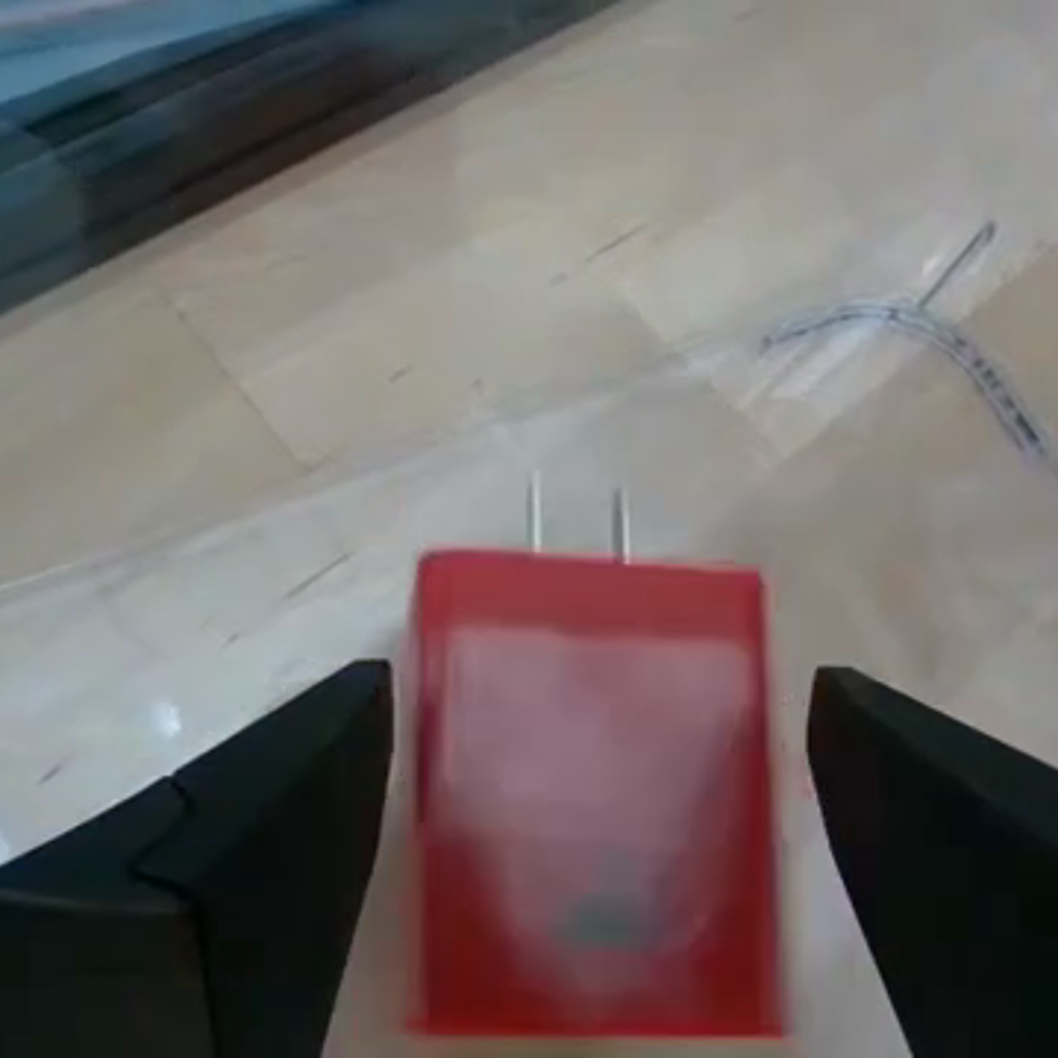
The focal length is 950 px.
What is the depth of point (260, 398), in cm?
15.5
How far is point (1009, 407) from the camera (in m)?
0.178
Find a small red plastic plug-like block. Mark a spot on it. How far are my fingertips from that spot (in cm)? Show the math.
Where the fingertips would meet: pixel (596, 705), depth: about 11.0 cm
Small red plastic plug-like block: pixel (595, 792), depth: about 10.6 cm
Forward = object depth - fingertip depth = 10.6 - 11.0 = -0.4 cm
Right of the fingertips: about 0.0 cm
Down from the fingertips: about 0.9 cm
Total distance = sqrt(forward^2 + right^2 + down^2) = sqrt((-0.4)^2 + 0.0^2 + 0.9^2) = 1.0 cm
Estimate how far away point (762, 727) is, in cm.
11.1
